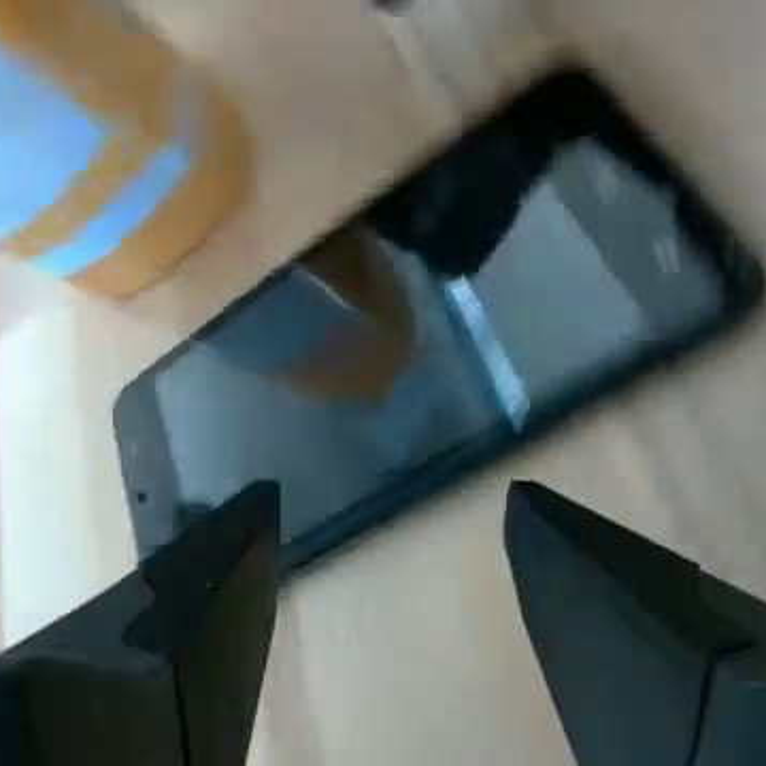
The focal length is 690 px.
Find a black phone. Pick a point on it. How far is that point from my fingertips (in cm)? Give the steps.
Where the fingertips would meet: at (395, 510), depth: about 11.0 cm
Black phone: at (541, 267), depth: about 14.4 cm
Forward = object depth - fingertip depth = 14.4 - 11.0 = 3.4 cm
Right of the fingertips: about 3.4 cm
Down from the fingertips: about -4.5 cm
Straight-line distance = sqrt(forward^2 + right^2 + down^2) = sqrt(3.4^2 + 3.4^2 + (-4.5)^2) = 6.6 cm
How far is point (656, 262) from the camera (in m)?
0.131
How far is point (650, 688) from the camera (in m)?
0.067
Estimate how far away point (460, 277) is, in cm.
15.4
